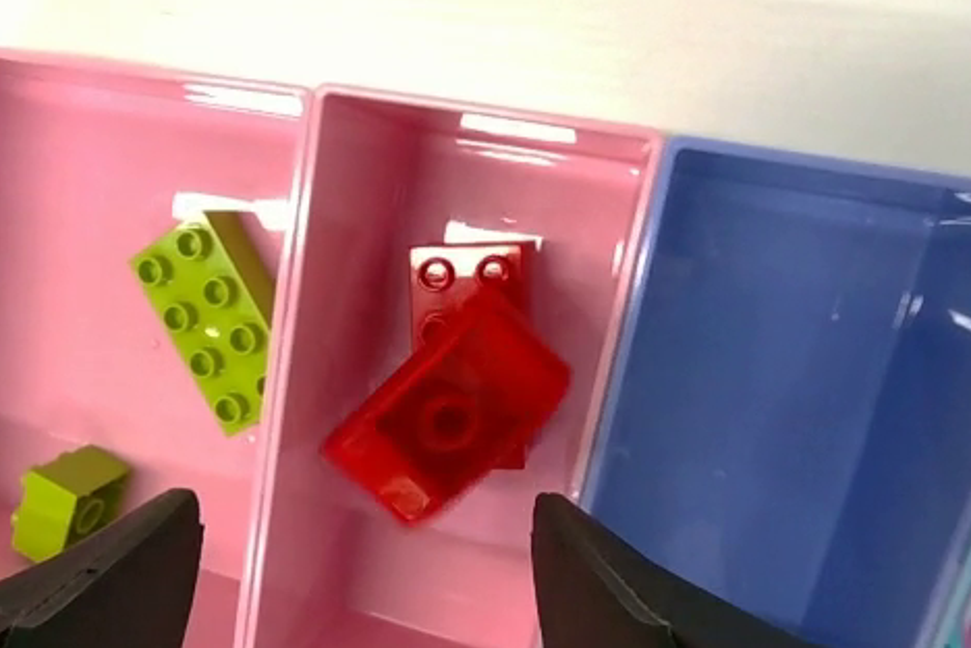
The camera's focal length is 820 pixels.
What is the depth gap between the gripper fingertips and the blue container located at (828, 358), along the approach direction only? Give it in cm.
About 7.1 cm
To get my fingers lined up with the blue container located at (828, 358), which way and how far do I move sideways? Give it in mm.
124 mm right
